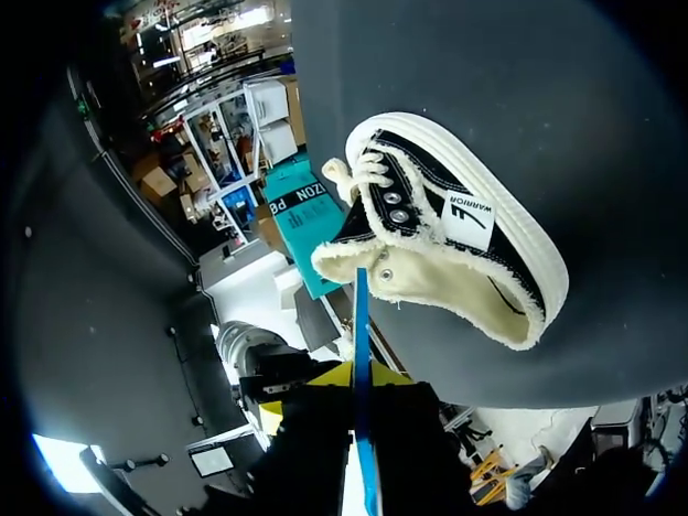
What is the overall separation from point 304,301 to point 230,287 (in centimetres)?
144.7

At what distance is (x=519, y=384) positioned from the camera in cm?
18.2

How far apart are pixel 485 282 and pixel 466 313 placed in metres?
0.031

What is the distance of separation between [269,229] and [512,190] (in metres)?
2.136

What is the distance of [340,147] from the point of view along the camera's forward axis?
0.379m

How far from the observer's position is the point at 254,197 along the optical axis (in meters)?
2.949

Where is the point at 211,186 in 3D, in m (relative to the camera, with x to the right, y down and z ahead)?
(-1.673, -0.910, 2.474)

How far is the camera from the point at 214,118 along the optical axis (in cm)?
185.0

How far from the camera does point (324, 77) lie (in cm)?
29.2

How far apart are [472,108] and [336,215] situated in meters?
0.419

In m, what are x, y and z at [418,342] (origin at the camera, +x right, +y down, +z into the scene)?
(0.157, 0.178, 0.450)

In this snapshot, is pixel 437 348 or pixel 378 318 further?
pixel 378 318

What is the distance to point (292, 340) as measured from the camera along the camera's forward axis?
3.199 meters

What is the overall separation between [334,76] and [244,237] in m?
3.584

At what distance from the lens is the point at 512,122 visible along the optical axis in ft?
0.338

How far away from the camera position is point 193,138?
1757 mm

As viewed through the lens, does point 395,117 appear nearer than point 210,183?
Yes

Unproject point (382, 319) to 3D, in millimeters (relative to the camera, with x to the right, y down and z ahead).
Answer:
(110, 178, 651)

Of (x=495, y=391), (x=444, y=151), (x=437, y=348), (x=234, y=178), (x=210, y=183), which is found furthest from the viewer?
(x=234, y=178)

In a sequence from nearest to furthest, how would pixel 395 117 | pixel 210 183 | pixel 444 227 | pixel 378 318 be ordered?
pixel 444 227 < pixel 395 117 < pixel 378 318 < pixel 210 183

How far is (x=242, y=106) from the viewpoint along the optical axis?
1.937 metres

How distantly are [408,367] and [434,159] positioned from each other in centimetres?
61.7

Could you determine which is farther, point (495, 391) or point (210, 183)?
point (210, 183)
